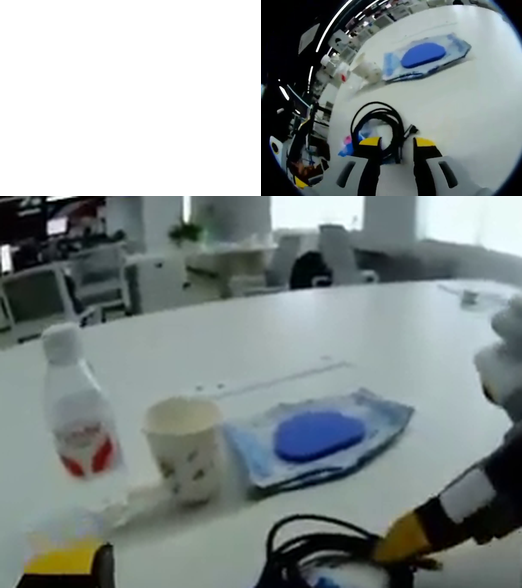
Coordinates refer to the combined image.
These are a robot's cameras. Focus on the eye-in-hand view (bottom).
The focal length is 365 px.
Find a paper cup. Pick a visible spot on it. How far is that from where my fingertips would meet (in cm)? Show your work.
Where the fingertips would meet: at (301, 531), depth ≈ 12.4 cm
Paper cup: at (182, 449), depth ≈ 27.9 cm
Ahead = object depth − fingertip depth = 27.9 − 12.4 = 15.5 cm
Right of the fingertips ≈ -9.9 cm
Down from the fingertips ≈ -0.3 cm
Distance = √(ahead² + right² + down²) = √(15.5² + (-9.9)² + (-0.3)²) = 18.4 cm
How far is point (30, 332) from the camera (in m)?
1.608
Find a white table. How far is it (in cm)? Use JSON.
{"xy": [237, 337], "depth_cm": 74.5}
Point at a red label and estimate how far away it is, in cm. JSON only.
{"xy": [100, 456], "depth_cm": 24.4}
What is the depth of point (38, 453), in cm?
36.1
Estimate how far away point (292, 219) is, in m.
4.071
